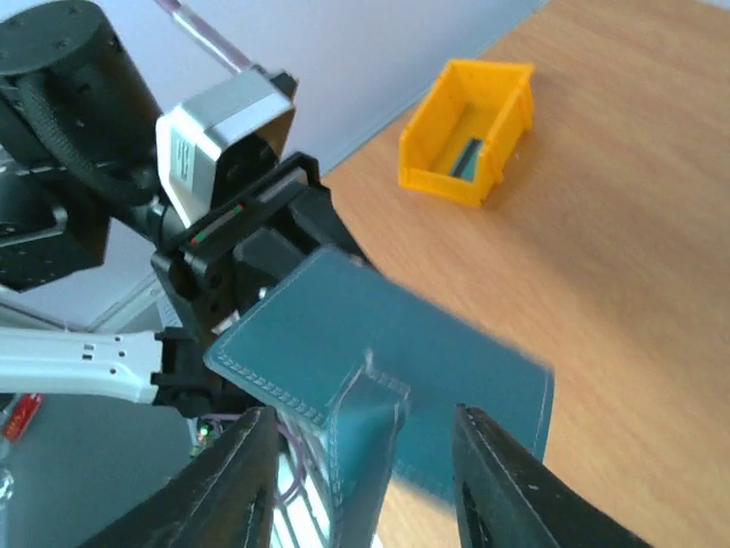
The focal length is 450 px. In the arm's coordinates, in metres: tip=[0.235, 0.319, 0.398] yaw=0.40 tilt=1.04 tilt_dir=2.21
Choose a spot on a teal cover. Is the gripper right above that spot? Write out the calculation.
Teal cover: pixel (340, 348)
Where the gripper would land: (424, 460)
Gap right in the image ≈ -0.025 m
Gap up in the image ≈ 0.036 m
Image right, in the arm's axes = (cos(yaw), sin(yaw)) = (cos(0.40), sin(0.40)) = (0.921, 0.389)
Image up, in the arm's axes = (-sin(yaw), cos(yaw)) = (-0.389, 0.921)
Move = gap right × image right + gap up × image up = -0.025 × (0.921, 0.389) + 0.036 × (-0.389, 0.921) = (-0.037, 0.023) m
New position = tip + move = (0.235, 0.319) + (-0.037, 0.023) = (0.198, 0.342) m
Length of the move = √((-0.037)² + 0.023²) = 0.044 m
Lined up (within 0.02 m)? 0.044 ≥ 0.02, so no
